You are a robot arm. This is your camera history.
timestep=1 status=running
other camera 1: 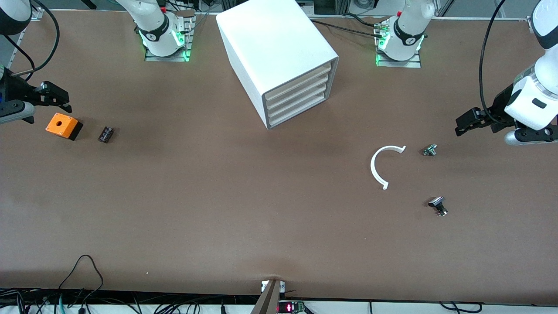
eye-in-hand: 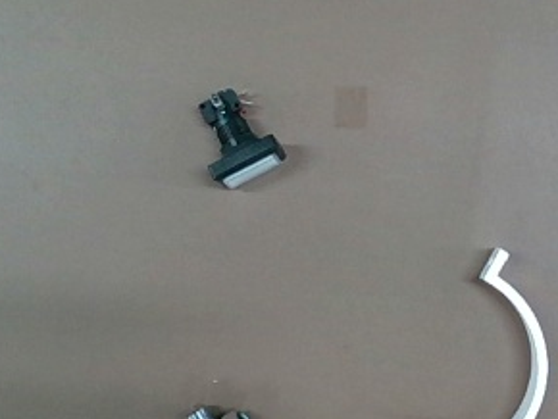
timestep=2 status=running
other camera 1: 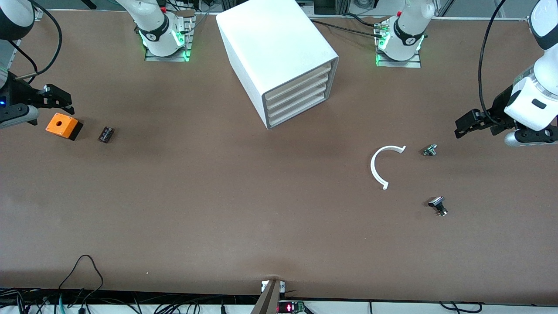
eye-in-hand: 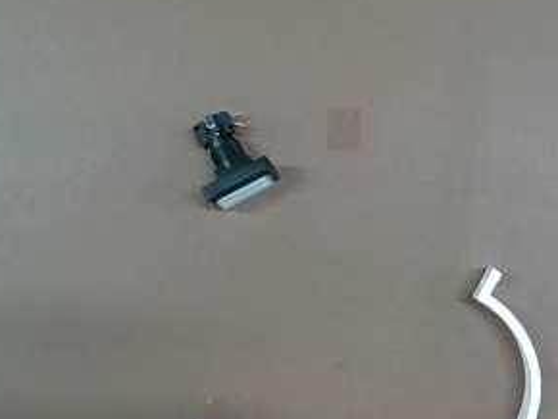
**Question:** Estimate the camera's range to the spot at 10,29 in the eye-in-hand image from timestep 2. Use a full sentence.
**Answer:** The image puts the spot at 10,29 in the eye-in-hand image from timestep 2 at a depth of 23 inches.

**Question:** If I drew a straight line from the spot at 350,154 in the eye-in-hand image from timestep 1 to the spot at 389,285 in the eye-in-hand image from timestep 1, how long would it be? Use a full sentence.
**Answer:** The spot at 350,154 in the eye-in-hand image from timestep 1 and the spot at 389,285 in the eye-in-hand image from timestep 1 are 4 inches apart.

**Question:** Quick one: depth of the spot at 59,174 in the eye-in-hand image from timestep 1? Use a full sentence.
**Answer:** The spot at 59,174 in the eye-in-hand image from timestep 1 lies at roughly 22 inches from the camera.

